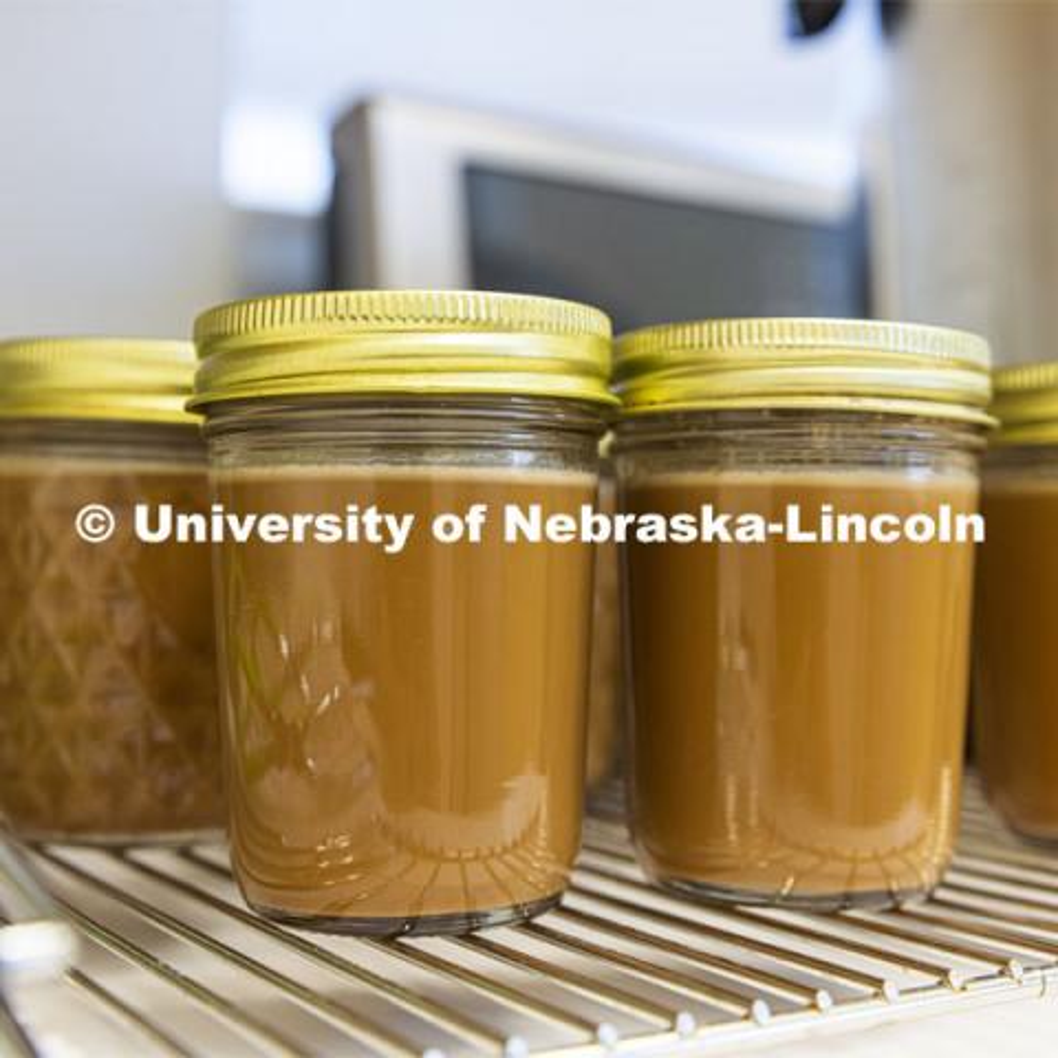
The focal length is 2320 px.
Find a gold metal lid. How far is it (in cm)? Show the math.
Position in the image: (402, 344)
Opposite edges: (199, 344), (609, 344)
Size in pixels = 609 − 199 = 410 px
Actual size ≈ 7.0 cm
Depth = focal length × actual size ÷ size in pixels = 2320 × 7.0 ÷ 410 = 39.6 cm
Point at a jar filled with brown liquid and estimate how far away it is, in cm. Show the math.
Position in the image: (413, 627)
Opposite edges: (404, 296), (404, 931)
Size in pixels = 931 − 296 = 635 px
Actual size ≈ 10.9 cm
Depth = focal length × actual size ÷ size in pixels = 2320 × 10.9 ÷ 635 = 39.8 cm
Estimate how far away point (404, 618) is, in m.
0.393
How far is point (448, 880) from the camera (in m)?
0.398
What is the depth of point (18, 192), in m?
0.574
